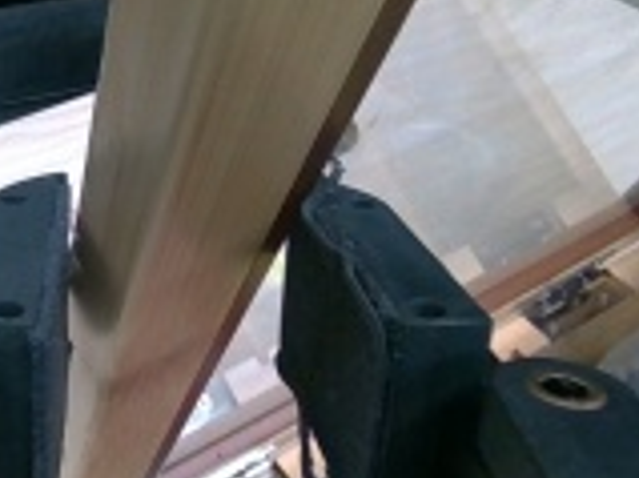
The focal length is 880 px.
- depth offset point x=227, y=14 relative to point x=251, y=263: -0.034 meters
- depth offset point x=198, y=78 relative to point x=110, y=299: -0.029 meters
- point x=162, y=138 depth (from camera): 0.084 meters
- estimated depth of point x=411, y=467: 0.084 meters
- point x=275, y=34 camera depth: 0.078 meters
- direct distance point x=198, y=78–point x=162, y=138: 0.008 meters
